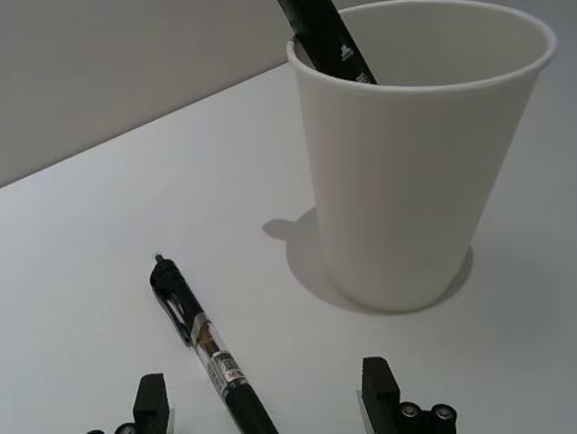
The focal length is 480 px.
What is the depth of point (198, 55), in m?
0.392
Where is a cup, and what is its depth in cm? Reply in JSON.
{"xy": [408, 149], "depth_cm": 16.3}
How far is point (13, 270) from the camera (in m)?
0.280
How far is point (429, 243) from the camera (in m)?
0.201
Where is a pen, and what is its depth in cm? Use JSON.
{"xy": [175, 296], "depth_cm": 25.2}
